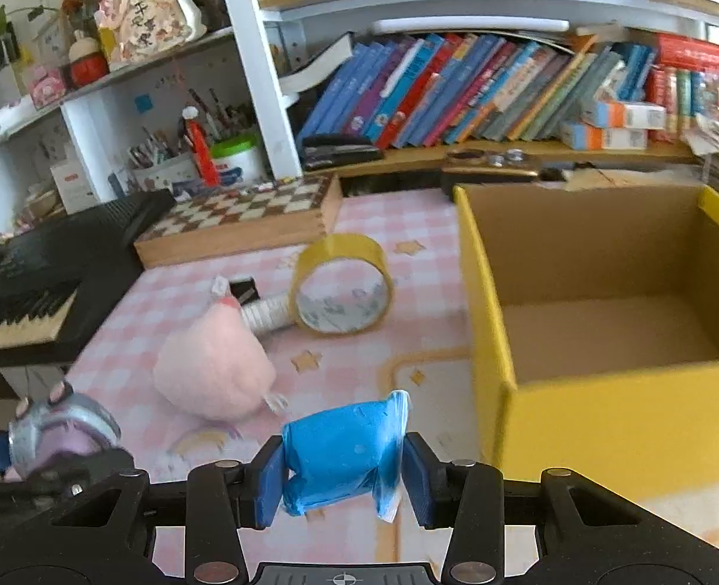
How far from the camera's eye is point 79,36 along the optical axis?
58.1 cm

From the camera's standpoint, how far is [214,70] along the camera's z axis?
0.833 m

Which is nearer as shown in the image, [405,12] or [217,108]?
[405,12]

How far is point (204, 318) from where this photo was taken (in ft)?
1.032

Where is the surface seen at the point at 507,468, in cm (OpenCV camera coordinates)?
(7.2, 8.3, 19.0)

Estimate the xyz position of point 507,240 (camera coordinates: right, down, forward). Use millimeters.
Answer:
(123, -45, 353)

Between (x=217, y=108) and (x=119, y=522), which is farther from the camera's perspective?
(x=217, y=108)

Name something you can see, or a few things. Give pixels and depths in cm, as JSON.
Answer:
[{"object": "pink plush toy", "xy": [213, 368], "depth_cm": 29.1}, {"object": "yellow box", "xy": [639, 403], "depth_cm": 16.0}]

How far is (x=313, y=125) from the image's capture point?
707 millimetres

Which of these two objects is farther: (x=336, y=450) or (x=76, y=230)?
(x=76, y=230)

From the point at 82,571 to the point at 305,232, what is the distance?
1.718 ft

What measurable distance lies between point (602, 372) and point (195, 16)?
694mm

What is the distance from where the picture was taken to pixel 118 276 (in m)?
0.560

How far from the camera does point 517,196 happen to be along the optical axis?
33.3cm

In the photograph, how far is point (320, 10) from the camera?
0.627 m

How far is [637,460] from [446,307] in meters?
0.242

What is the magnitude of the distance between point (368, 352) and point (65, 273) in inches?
21.02

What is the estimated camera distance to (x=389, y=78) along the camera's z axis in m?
0.651
